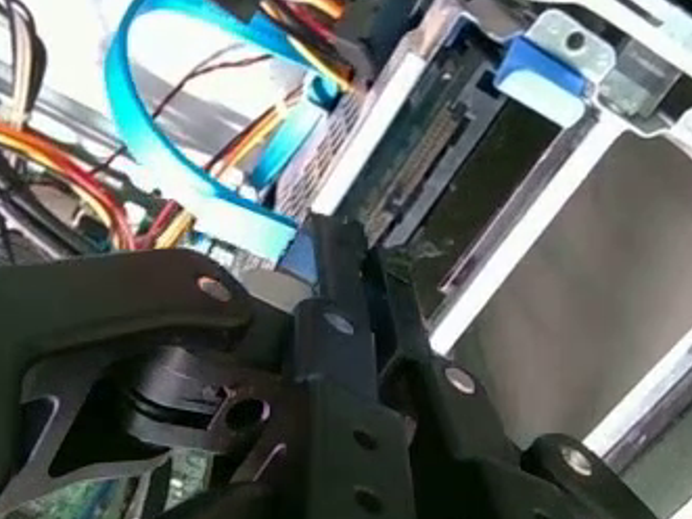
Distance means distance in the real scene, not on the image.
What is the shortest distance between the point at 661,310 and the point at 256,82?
0.578 feet

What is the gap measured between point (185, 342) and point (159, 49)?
0.231 meters

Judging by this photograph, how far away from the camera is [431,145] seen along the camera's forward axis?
0.574 feet

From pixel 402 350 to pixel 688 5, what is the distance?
0.077m

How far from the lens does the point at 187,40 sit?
1.025 ft

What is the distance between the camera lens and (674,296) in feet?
0.682

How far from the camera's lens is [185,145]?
33.2cm

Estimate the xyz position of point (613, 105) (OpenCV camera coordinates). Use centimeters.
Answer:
(5.2, -3.0, 16.8)

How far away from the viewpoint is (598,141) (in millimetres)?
172

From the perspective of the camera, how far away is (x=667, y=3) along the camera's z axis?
145 millimetres

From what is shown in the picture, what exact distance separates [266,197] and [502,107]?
102 millimetres

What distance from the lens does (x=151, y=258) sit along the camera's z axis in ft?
0.364

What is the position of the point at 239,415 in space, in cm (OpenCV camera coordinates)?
(-1.4, 2.1, 10.8)

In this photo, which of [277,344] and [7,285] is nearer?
[7,285]

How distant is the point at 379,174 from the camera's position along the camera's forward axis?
0.181 m

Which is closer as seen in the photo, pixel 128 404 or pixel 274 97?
pixel 128 404

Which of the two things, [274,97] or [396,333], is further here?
[274,97]

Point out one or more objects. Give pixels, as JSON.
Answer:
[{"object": "flat blue data cable", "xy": [124, 78]}]
